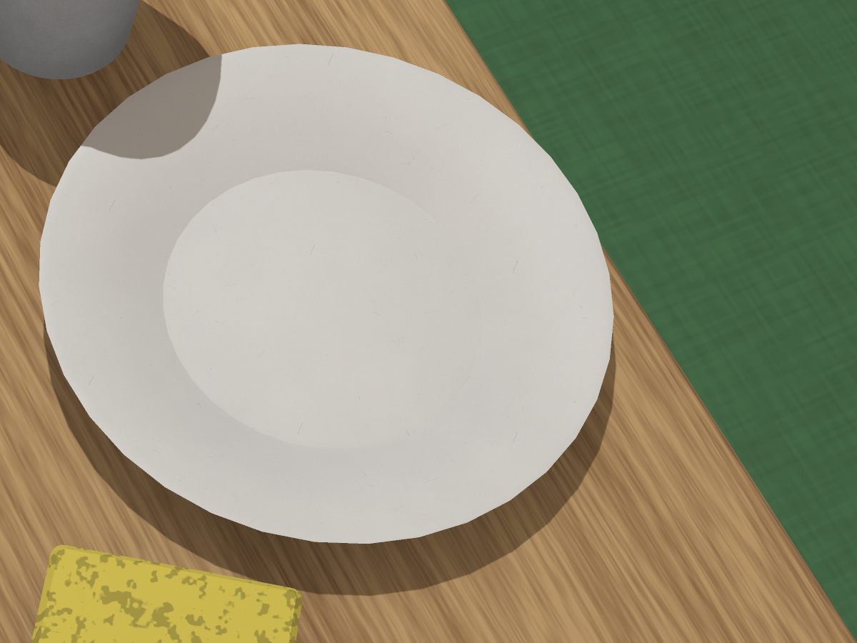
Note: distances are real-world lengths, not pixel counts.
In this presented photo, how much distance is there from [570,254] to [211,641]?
0.583 feet

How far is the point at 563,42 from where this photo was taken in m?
1.820

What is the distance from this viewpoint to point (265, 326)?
76.0cm

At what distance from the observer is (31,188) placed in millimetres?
774

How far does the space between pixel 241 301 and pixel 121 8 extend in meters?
0.098

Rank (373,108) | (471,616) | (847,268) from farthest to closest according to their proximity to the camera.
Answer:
(847,268) > (373,108) > (471,616)

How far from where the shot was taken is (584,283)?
0.774 meters

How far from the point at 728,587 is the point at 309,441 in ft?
0.432

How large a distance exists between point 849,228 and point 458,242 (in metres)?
1.038

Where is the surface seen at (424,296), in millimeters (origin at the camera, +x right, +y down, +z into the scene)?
(-1, -8, 776)

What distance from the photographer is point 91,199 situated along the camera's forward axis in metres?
0.757

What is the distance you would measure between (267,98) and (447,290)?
8.4 centimetres

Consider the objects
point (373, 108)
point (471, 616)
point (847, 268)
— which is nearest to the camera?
point (471, 616)

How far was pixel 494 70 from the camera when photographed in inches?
70.69

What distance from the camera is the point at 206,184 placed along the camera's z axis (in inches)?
30.68

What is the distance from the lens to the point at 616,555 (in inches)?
29.46

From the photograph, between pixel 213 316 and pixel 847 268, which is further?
pixel 847 268

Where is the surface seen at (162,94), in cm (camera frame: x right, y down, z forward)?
(-8.2, -7.0, 77.9)

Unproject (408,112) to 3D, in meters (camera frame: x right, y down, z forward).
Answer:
(-0.006, -0.066, 0.798)

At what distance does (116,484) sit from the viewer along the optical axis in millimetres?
729

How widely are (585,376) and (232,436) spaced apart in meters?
0.108
